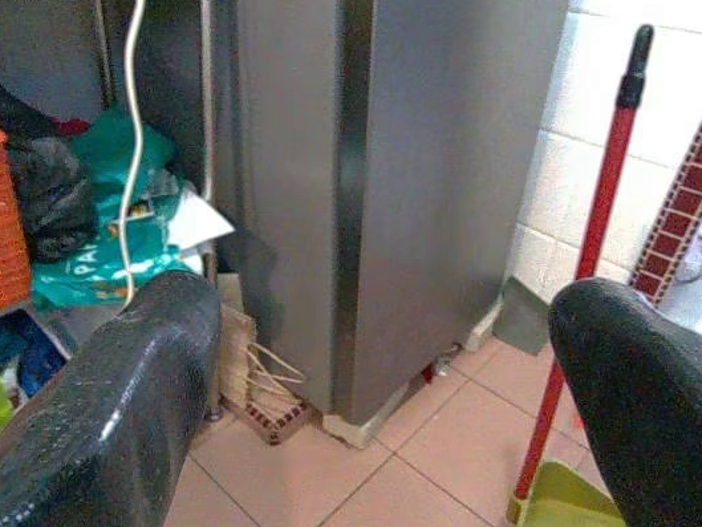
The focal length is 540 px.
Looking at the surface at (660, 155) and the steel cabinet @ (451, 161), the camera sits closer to the steel cabinet @ (451, 161).
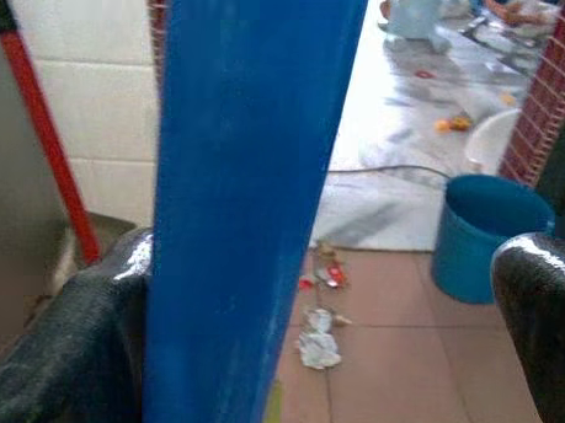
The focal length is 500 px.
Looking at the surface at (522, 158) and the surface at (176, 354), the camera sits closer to the surface at (176, 354).
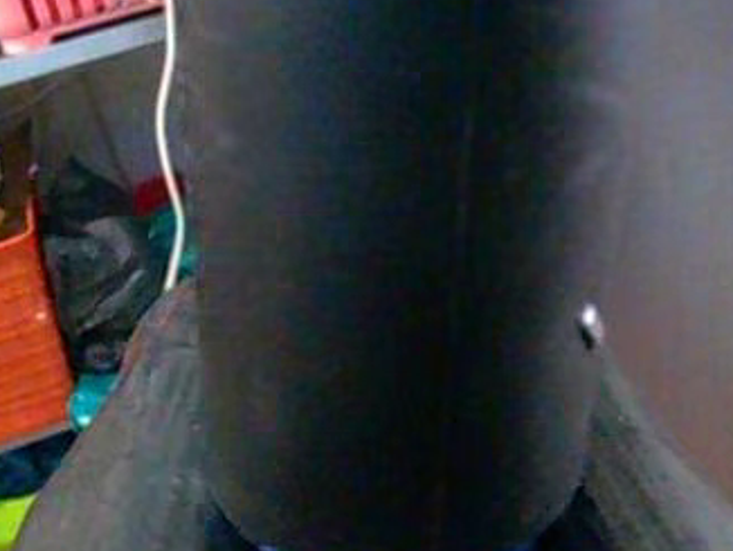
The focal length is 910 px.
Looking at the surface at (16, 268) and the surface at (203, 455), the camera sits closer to the surface at (203, 455).
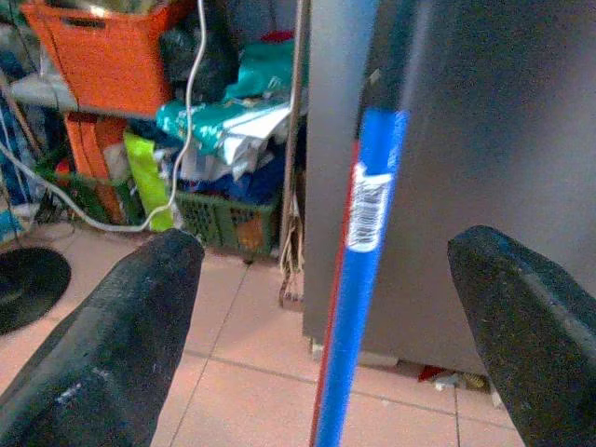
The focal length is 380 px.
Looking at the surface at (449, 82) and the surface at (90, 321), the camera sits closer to the surface at (90, 321).
